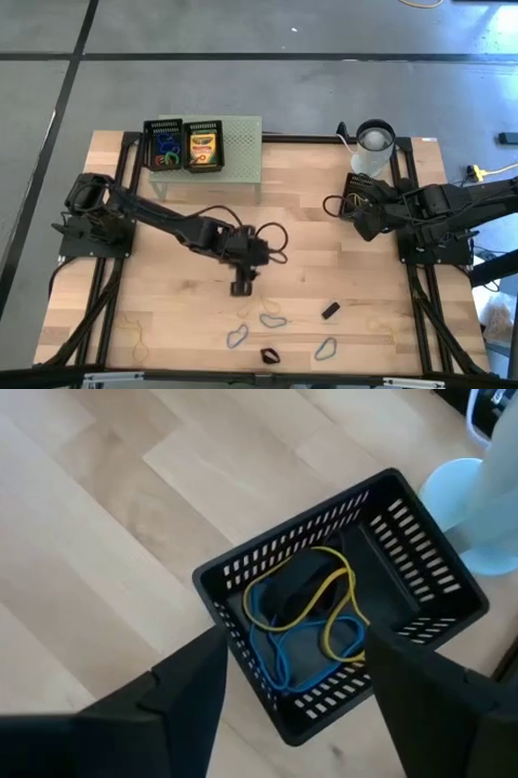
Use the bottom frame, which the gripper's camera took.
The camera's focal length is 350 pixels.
How far away from the viewer does the small black basket at x=340, y=605 sit, in meters?
Answer:
Maybe 0.252 meters.
i need the depth for pixel x=258, y=605
Give it in meters.
Answer:
Depth: 0.251 meters.
So how far away from us is pixel x=426, y=564 in this picture, in meters?
Answer:
The camera is 0.243 meters from pixel x=426, y=564.
